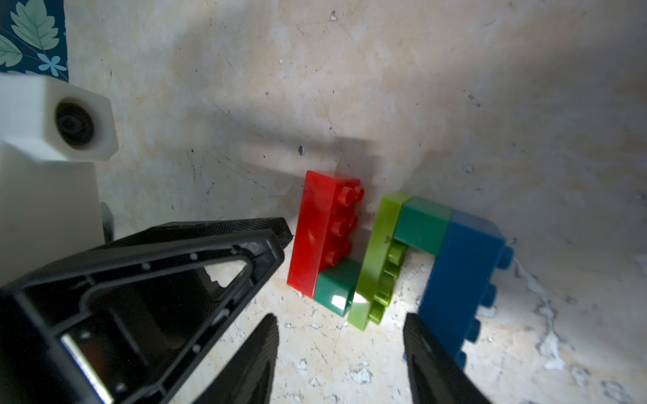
Q: Tap the blue brick seen at (455,280) on its right side, camera view. Does the blue brick seen at (455,280) end up closer or farther, relative to the small dark-green brick seen at (335,283)?
A: Closer
Q: Which direction, right or left, do you sweep the blue brick seen at (455,280) to get it closer to the gripper, as the camera sees it?
A: Left
